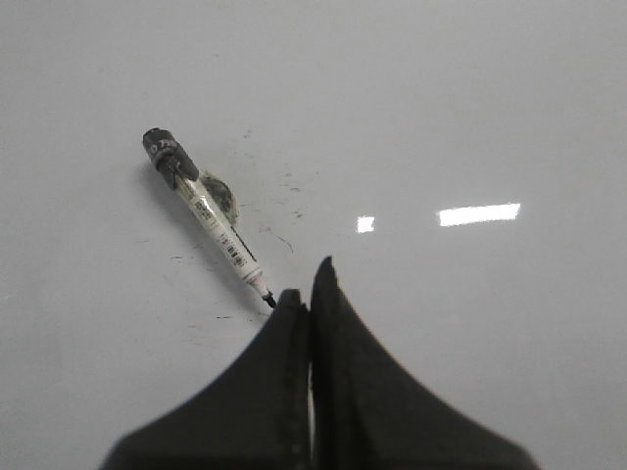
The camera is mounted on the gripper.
[request] need distance the surface at x=28, y=165 to the marker near x=207, y=216
[reply] 13.8 centimetres
[request] need distance the surface at x=419, y=239 to the surface at x=147, y=52
[reply] 23.1 centimetres
[request] need distance the surface at x=427, y=88 to the surface at x=498, y=69
[reply] 5.0 centimetres
[request] need distance the surface at x=90, y=57 to the surface at x=593, y=261
[reply] 37.1 centimetres
[request] From the camera's point of view, is the marker near x=207, y=216 more than 12 centimetres away?
[reply] yes
[request] Camera distance of the surface at x=427, y=88?
[reply] 33.6 centimetres
[request] Tell me the distance from the viewpoint to the surface at x=28, y=165.
[reply] 33.5 centimetres
[request] Is the surface at x=90, y=57 in excess of 80 centimetres from the lens?
[reply] no
